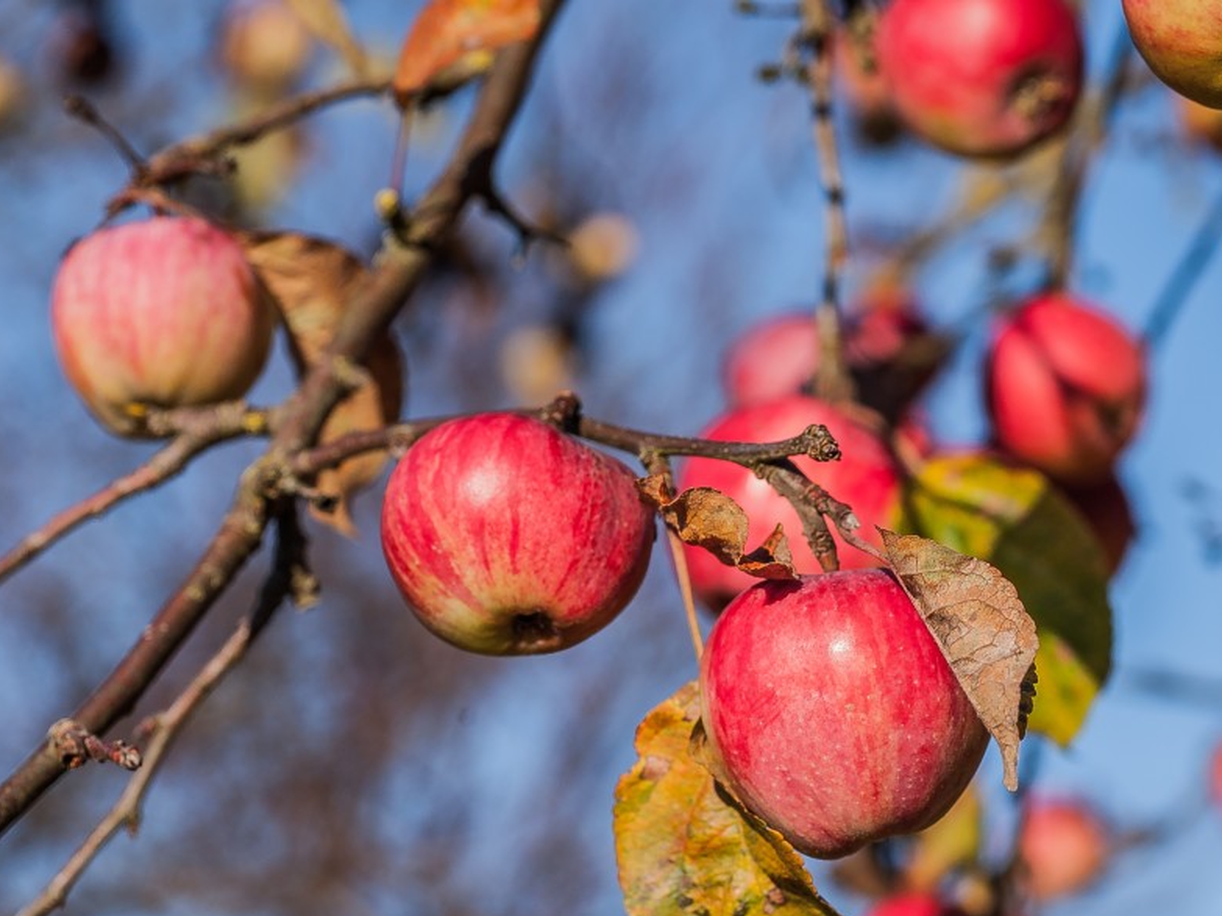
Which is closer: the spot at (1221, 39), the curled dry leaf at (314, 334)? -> spot at (1221, 39)
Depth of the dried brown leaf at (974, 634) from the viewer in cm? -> 50.4
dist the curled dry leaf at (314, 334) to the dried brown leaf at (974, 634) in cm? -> 25.8
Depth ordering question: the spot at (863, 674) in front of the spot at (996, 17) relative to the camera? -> yes
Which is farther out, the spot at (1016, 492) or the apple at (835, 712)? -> spot at (1016, 492)
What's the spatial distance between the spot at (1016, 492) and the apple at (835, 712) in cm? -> 16.2
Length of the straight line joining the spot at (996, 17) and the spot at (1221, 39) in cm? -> 24.9
